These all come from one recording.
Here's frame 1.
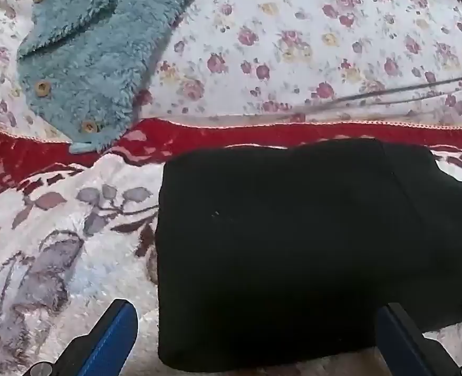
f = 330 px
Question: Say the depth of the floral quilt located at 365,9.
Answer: 43.2 cm.

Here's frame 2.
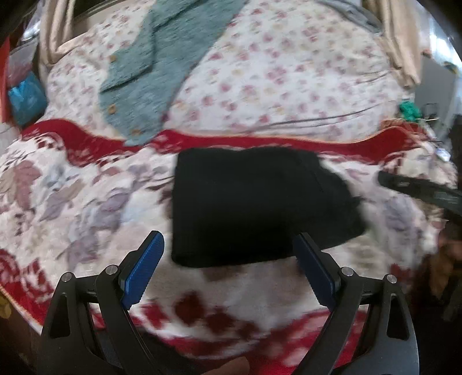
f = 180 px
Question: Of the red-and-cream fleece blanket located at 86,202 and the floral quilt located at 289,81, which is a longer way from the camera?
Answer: The floral quilt.

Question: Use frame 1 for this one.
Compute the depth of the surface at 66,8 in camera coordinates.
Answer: 41.6 cm.

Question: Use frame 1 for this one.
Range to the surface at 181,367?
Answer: 15.0 cm.

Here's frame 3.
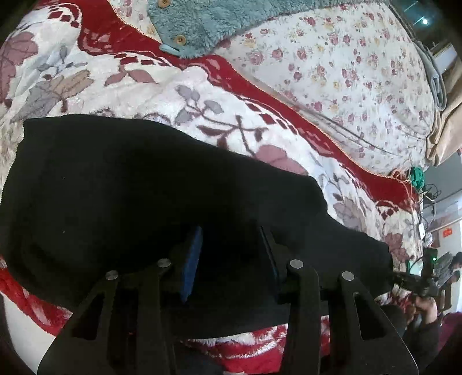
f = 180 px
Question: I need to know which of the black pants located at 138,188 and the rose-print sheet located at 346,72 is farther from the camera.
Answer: The rose-print sheet.

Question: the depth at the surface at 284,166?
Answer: 22.4 cm.

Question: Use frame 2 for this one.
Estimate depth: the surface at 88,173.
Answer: 29.6 cm.

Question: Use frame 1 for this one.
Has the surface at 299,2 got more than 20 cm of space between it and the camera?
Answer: Yes.

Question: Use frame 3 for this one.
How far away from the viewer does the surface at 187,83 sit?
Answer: 18.3 cm.

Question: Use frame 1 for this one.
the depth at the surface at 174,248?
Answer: 16.2 cm.

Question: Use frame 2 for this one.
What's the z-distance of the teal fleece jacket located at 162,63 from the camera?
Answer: 37.4 cm.

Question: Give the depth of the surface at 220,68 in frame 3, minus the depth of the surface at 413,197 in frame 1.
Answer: 9.3 cm.

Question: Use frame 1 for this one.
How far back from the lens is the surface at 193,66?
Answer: 44.5 cm.

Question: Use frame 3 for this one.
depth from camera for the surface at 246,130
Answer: 21.9 cm.

